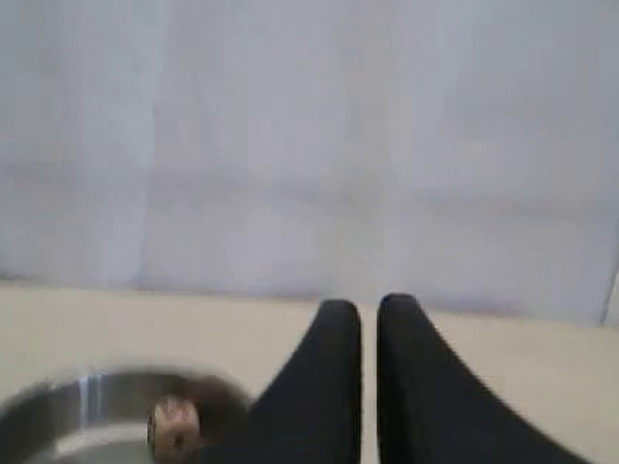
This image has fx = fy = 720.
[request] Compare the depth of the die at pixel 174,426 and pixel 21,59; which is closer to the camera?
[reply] The die at pixel 174,426
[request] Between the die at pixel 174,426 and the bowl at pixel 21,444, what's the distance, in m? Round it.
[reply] About 0.09 m
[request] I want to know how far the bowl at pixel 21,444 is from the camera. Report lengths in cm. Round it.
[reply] About 48 cm
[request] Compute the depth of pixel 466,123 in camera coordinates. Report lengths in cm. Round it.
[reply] About 65 cm
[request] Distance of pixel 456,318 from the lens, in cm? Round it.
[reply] About 70 cm
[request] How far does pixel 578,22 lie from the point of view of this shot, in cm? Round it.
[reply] About 61 cm
